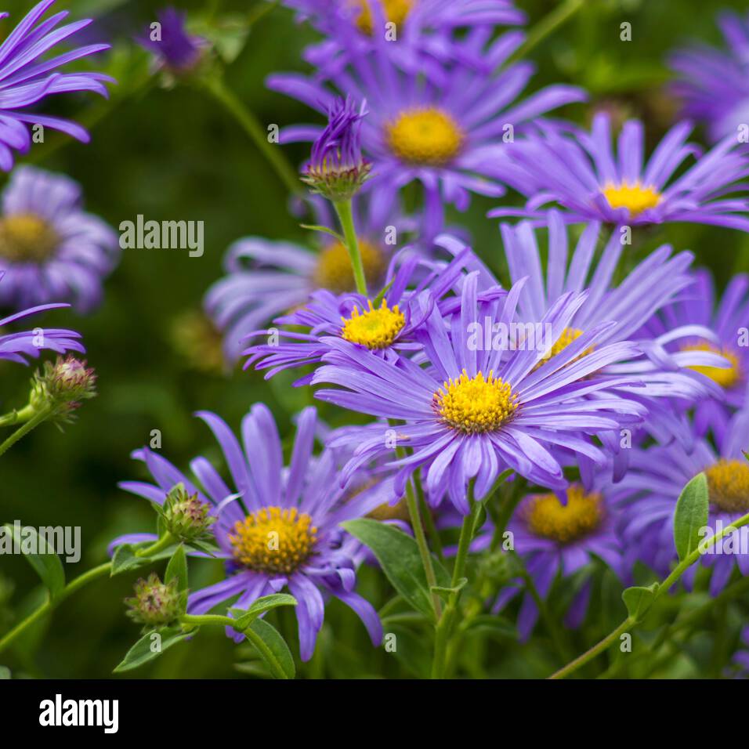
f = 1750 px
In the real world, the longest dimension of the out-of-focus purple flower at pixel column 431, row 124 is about 2 inches.
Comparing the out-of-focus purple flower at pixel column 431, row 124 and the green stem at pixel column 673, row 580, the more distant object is the out-of-focus purple flower.
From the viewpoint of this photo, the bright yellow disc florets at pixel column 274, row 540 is 10 inches away.
